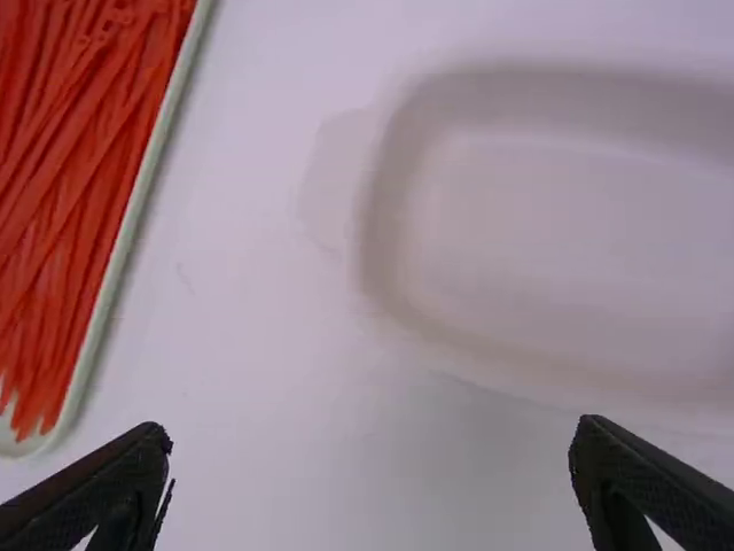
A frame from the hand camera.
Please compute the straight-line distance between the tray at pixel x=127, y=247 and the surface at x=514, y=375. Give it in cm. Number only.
21.5
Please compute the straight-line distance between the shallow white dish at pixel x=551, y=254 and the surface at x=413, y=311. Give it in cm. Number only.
7.1
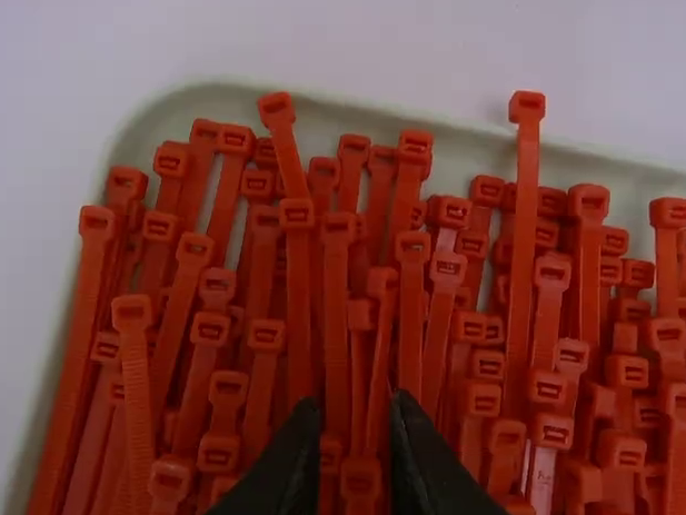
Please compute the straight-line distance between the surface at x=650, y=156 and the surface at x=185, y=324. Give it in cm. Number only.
15.0
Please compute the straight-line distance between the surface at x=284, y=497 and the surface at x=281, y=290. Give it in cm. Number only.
5.8
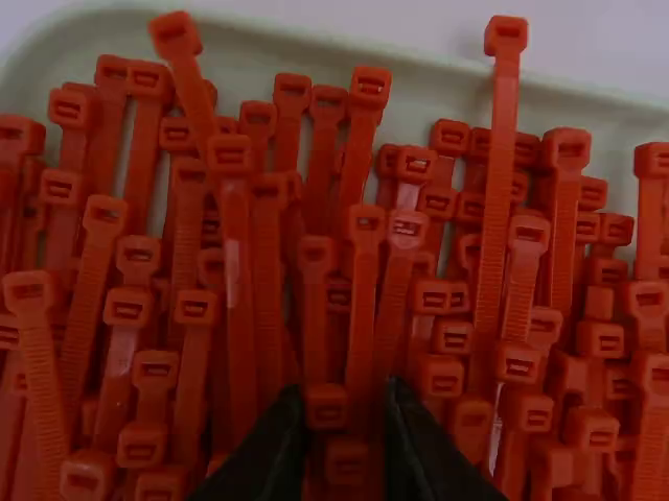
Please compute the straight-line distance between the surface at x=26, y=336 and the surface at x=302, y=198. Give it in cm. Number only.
6.6
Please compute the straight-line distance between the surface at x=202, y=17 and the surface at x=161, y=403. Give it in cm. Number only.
9.0
